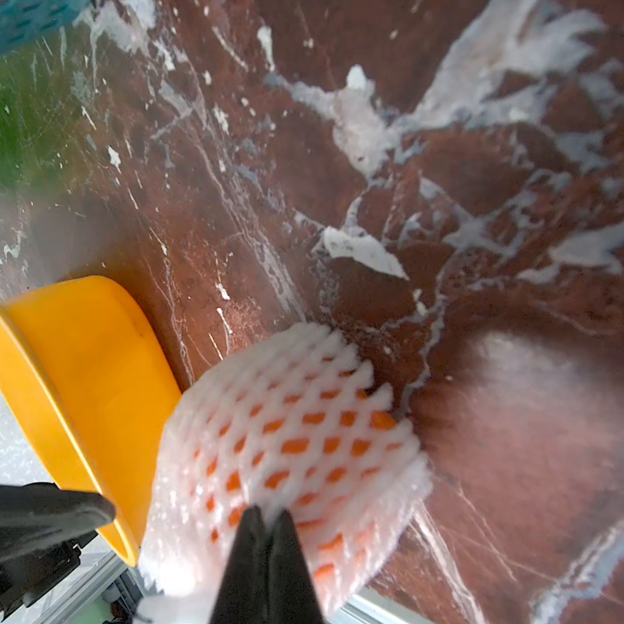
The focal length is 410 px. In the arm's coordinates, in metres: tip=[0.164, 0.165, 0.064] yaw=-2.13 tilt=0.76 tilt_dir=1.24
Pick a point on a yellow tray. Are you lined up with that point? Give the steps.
Yellow tray: pixel (68, 343)
Spot straight below the gripper: (310, 472)
Error right in the picture ≈ -0.140 m
Error up in the picture ≈ -0.039 m (measured in the arm's xy plane; from this camera angle, the point appears above the landing spot)
Picture right, in the arm's axes = (cos(yaw), sin(yaw)) = (cos(-2.13), sin(-2.13)) = (-0.531, -0.848)
Picture up, in the arm's axes = (-sin(yaw), cos(yaw)) = (0.848, -0.531)
Move = error right × picture right + error up × picture up = -0.140 × (-0.531, -0.848) + (-0.039) × (0.848, -0.531) = (0.041, 0.139) m
Goal = tip + move = (0.164, 0.165) + (0.041, 0.139) = (0.205, 0.304) m
Length of the move = √(0.041² + 0.139²) = 0.145 m
Lined up (within 0.02 m)? 0.145 ≥ 0.02, so no
